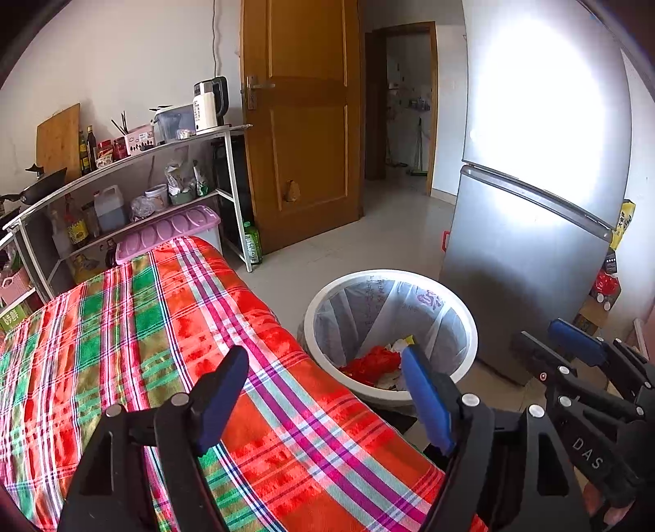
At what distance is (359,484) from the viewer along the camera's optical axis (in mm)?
133

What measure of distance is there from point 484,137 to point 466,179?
13.7 centimetres

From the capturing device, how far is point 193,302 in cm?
29.2

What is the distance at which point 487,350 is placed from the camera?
703mm

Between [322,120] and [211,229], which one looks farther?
[322,120]

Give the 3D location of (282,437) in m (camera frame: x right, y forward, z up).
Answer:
(-0.031, 0.165, -0.119)

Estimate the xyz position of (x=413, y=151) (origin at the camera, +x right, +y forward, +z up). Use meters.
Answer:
(1.289, 3.129, 1.876)

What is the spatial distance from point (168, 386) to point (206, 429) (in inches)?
7.21

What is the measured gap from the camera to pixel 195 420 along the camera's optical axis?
62mm

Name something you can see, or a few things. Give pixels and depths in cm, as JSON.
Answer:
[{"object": "silver fridge", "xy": [532, 229], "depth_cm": 45.9}, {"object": "tiled floor", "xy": [381, 242], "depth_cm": 151.2}, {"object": "pink-lidded box", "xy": [172, 229], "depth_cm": 98.8}, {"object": "wooden door", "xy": [303, 123], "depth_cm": 113.5}, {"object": "shelf rack", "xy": [135, 180], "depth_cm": 98.5}, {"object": "white trash bin", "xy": [467, 323], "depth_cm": 31.2}]

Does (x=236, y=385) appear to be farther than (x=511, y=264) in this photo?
No

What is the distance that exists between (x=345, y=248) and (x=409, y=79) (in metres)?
2.992

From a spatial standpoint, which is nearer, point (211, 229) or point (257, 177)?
point (211, 229)

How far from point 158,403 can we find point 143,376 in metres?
0.041

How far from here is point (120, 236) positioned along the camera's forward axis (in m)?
0.956

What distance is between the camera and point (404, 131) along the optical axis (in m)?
2.871

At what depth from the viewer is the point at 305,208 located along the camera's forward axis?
4.644 ft

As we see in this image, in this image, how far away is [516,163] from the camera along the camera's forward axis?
0.431 m
